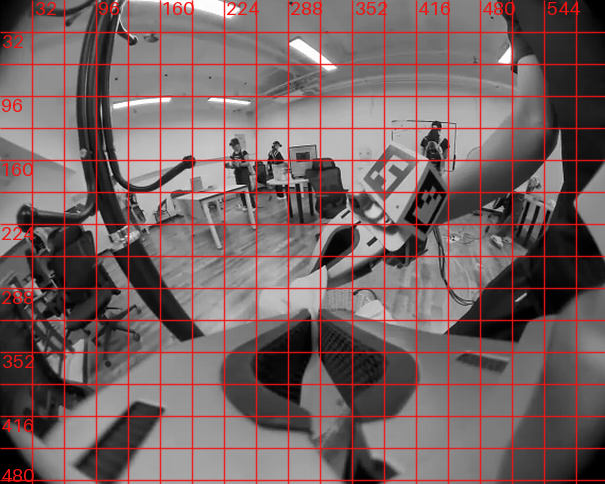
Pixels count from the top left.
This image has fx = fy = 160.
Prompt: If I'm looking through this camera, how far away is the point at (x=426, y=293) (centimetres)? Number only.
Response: 109.4

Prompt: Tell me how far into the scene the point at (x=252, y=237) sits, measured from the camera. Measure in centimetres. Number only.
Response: 239.5

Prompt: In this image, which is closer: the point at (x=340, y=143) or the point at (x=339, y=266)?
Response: point at (x=339, y=266)

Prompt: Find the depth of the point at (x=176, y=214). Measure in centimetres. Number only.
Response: 406.8

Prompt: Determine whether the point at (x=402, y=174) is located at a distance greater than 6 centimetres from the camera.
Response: yes

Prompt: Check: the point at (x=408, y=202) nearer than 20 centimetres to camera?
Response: yes

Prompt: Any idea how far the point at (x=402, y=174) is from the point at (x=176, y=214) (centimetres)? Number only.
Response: 555.2

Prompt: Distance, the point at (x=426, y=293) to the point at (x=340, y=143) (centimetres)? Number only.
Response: 399.6

